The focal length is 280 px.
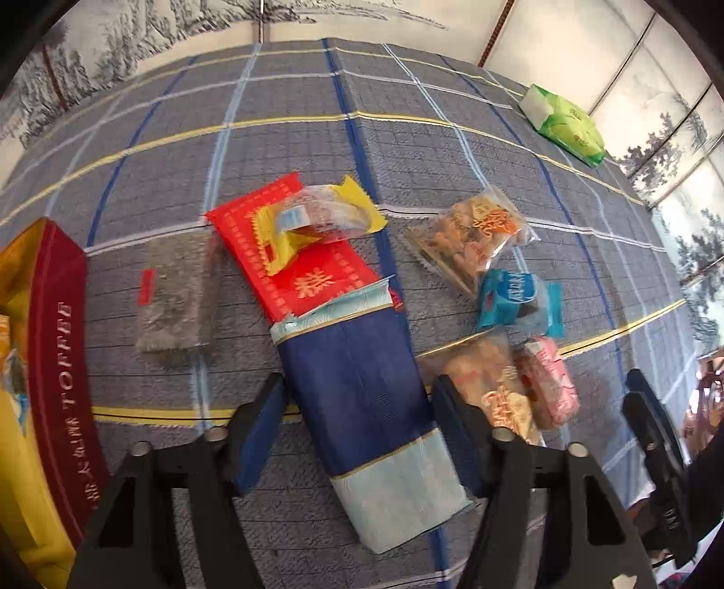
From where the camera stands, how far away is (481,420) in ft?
0.267

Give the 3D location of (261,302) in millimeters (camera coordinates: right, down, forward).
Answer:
(-47, -3, 128)

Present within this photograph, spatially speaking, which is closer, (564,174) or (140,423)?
(140,423)

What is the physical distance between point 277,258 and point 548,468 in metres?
0.133

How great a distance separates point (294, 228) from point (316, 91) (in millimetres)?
209

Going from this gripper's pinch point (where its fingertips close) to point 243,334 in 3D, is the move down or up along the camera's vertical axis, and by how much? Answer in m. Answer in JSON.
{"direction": "up", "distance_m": 0.022}

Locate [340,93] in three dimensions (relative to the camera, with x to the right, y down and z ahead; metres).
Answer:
(-0.020, -0.214, 0.217)

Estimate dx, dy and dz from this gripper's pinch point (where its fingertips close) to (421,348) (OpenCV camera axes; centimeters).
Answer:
(3.1, -1.4, 0.9)

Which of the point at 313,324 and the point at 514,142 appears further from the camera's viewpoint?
the point at 514,142

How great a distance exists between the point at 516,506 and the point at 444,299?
0.120 metres

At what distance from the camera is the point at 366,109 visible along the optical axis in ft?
0.687

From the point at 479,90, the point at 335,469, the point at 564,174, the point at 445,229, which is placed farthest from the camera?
the point at 479,90

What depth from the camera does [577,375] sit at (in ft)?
0.495

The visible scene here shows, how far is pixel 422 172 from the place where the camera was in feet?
0.614

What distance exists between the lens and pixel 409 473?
0.333 ft

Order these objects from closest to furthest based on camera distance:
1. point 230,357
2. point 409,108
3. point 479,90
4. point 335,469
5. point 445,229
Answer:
point 335,469 → point 230,357 → point 445,229 → point 409,108 → point 479,90

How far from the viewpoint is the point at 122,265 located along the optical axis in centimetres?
12.7

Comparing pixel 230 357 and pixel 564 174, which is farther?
pixel 564 174

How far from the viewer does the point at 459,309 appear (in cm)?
15.2

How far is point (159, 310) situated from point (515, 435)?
145 millimetres

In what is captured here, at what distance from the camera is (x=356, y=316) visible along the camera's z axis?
117 mm

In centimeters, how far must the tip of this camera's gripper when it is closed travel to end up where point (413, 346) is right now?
3.2

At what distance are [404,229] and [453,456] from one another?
128mm

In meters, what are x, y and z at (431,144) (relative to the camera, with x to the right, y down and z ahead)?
(0.061, -0.140, 0.204)

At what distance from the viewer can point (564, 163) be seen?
25.8 centimetres

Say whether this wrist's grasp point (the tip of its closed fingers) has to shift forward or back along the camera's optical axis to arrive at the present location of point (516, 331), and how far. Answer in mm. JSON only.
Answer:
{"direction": "forward", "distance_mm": 24}

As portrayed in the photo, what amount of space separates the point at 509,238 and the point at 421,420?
0.120 metres
